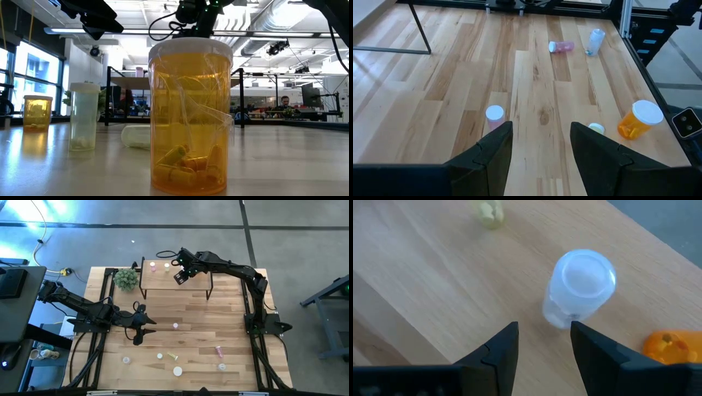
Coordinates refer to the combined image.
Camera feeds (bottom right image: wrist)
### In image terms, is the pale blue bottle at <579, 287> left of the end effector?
No

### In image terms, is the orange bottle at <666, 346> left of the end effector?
No

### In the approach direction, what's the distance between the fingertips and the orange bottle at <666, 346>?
Along the tool axis, the orange bottle at <666, 346> sits beyond the tool tip by 0.6 in.

